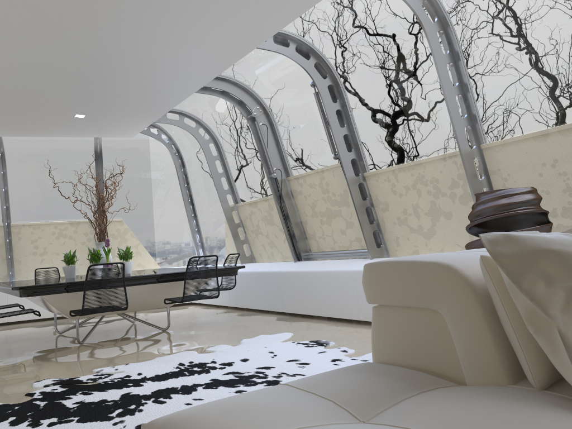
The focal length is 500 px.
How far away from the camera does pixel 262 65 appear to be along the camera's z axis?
6.13 meters

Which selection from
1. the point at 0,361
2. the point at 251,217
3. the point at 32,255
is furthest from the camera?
the point at 32,255

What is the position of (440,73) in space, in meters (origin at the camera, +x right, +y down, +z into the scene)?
(1.37, -1.25, 4.38)

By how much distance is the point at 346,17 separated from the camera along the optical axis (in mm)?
4958

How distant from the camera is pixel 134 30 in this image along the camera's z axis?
4.29 meters

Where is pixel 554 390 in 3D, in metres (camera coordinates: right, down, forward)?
(0.74, 0.49, 1.37)

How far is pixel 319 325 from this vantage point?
5.81 meters

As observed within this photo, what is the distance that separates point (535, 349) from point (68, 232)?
350 inches

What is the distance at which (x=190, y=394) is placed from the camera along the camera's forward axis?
10.8 feet

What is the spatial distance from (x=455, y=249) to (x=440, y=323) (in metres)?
3.67

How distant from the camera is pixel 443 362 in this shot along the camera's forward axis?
1.66 m

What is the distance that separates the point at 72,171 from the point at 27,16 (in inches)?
211

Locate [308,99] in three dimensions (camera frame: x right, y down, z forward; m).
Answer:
(0.28, -1.45, 6.22)

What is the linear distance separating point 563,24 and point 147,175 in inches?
290

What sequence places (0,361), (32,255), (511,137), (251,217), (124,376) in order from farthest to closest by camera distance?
(32,255) > (251,217) > (0,361) > (511,137) > (124,376)

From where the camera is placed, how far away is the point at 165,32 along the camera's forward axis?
4.38 metres

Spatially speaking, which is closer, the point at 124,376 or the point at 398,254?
the point at 124,376

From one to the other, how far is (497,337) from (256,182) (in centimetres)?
641

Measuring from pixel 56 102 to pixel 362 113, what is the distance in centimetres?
368

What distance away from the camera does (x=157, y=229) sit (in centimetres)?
963

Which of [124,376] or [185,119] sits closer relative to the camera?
[124,376]

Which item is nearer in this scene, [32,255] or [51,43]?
[51,43]

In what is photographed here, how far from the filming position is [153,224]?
377 inches
